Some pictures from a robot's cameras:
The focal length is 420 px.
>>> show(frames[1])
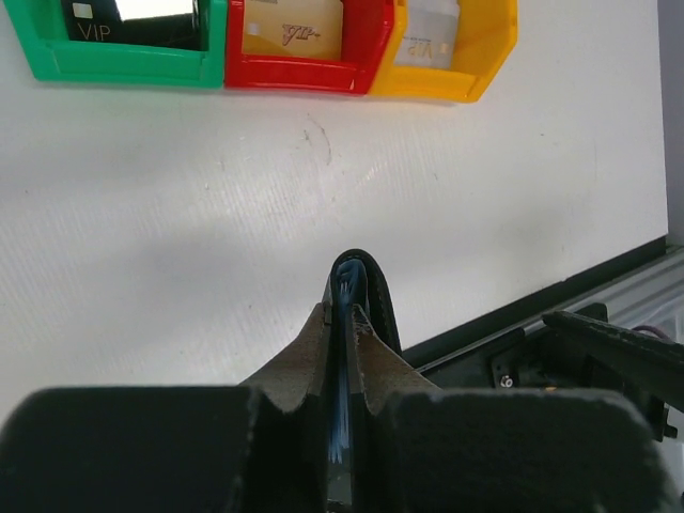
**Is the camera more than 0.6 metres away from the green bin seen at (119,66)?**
no

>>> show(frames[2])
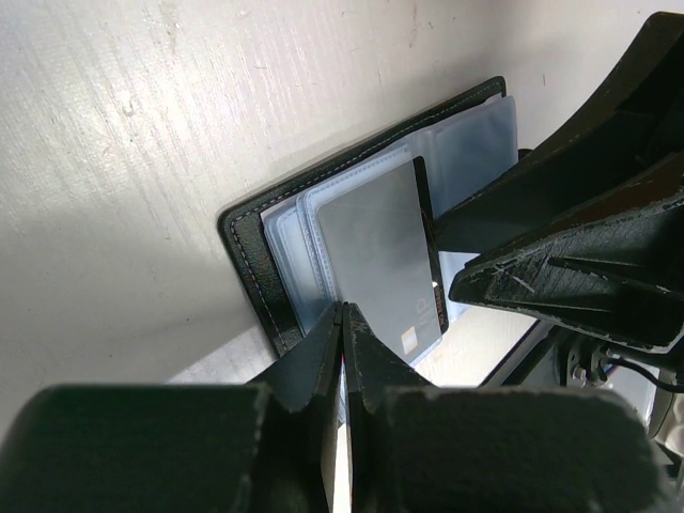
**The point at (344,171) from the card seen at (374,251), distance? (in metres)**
around 0.032 metres

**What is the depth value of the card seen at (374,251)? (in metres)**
around 0.160 metres

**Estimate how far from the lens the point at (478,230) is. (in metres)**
around 0.179 metres

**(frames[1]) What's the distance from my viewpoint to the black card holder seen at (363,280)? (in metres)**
around 0.148 metres

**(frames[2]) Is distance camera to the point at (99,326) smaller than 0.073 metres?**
no

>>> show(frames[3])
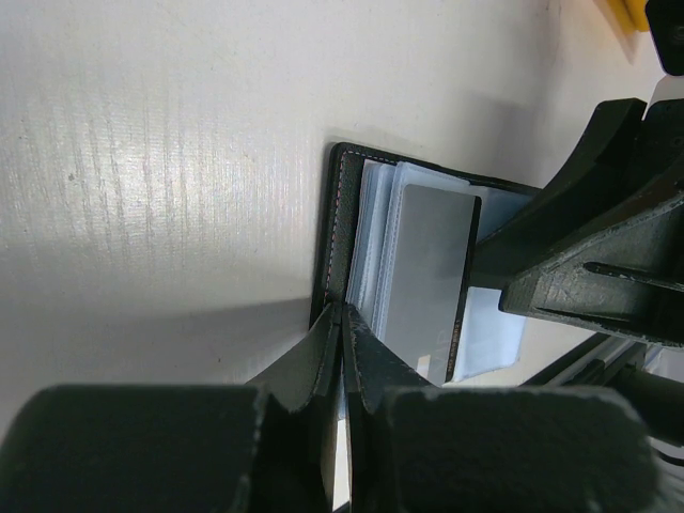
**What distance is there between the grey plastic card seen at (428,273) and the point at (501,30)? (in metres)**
around 0.122 metres

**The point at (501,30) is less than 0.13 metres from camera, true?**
no

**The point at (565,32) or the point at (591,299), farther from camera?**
the point at (565,32)

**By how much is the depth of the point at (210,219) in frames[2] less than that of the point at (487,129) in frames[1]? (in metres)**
0.329 metres

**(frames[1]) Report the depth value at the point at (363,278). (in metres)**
around 0.148 metres

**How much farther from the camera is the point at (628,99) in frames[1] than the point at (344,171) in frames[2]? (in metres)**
0.385 metres

